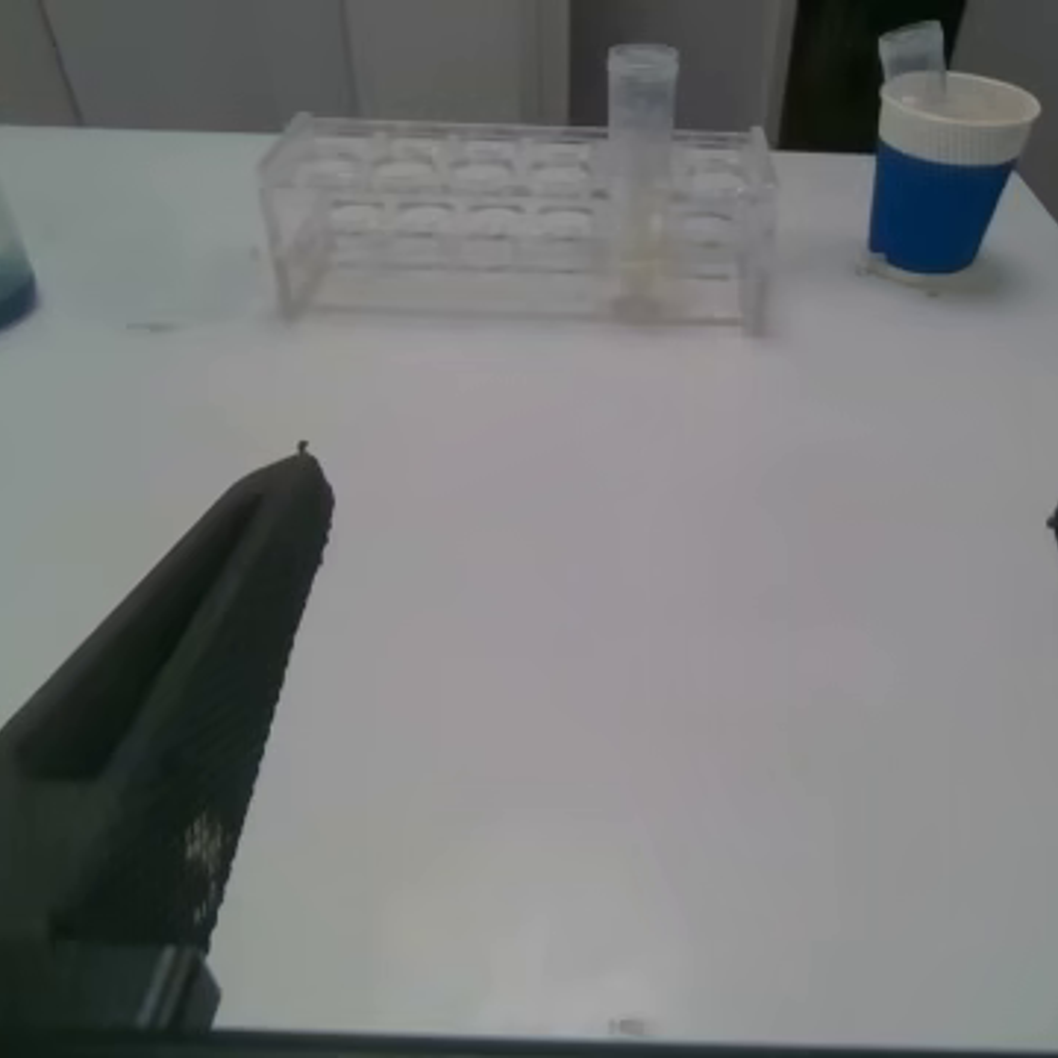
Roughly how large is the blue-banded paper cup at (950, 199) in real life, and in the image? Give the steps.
Physical size ≈ 10.4 cm
Edges: (943, 272), (963, 73)
Size in the image = sqrt((963 - 943)^2 + (272 - 73)^2) = 200 px
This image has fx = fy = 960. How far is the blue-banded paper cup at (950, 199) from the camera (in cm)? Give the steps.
Depth = focal length * physical size / size in the image = 960 * 10.4 / 200 = 49.9 cm
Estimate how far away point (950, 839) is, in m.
0.272
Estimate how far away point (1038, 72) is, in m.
1.419
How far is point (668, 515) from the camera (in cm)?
37.0
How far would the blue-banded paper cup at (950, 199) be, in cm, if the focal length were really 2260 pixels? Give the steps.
Depth = focal length * physical size / size in the image = 2260 * 10.4 / 200 = 117.5 cm
